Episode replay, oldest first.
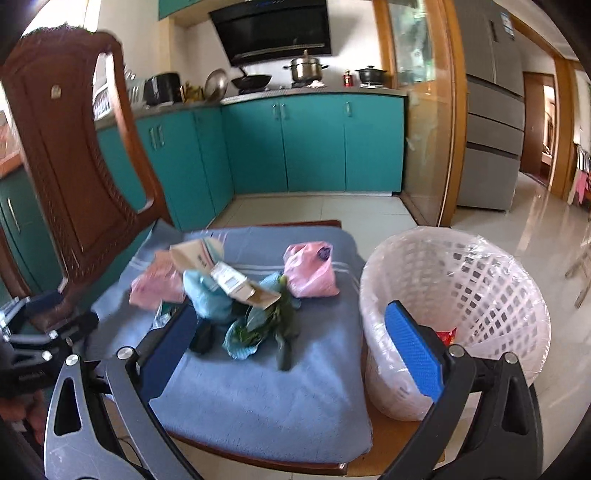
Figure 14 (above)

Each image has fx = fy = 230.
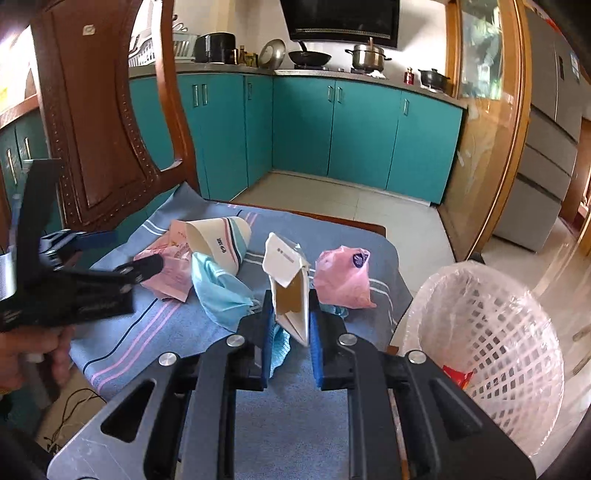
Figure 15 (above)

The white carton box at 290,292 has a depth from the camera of 11.1 cm.
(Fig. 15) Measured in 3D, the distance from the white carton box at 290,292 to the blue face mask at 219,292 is 10.2 cm.
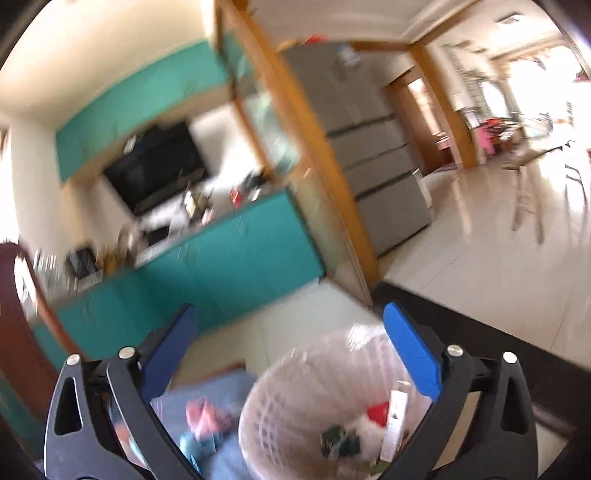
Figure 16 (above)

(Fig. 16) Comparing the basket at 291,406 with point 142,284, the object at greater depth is point 142,284.
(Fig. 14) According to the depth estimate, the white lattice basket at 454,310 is 33.6 cm from the camera.
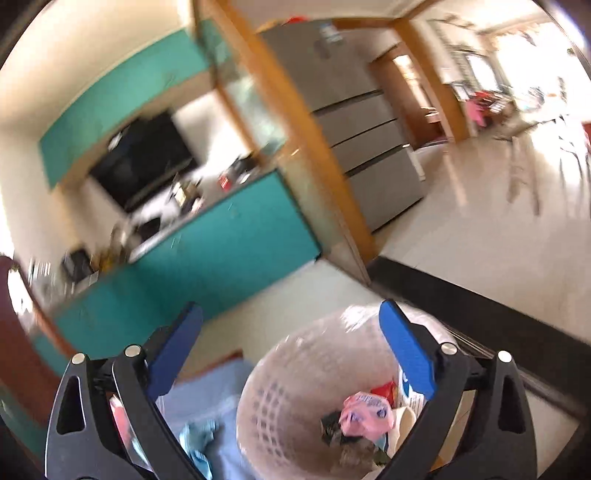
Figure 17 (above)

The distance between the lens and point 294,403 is 30.8 cm.
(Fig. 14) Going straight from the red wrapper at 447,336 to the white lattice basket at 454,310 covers 5.2 cm.
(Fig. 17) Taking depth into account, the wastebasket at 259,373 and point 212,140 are 202.6 cm apart.
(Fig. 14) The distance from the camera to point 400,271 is 31.1 cm.
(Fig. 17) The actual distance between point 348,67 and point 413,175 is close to 102.5 cm.
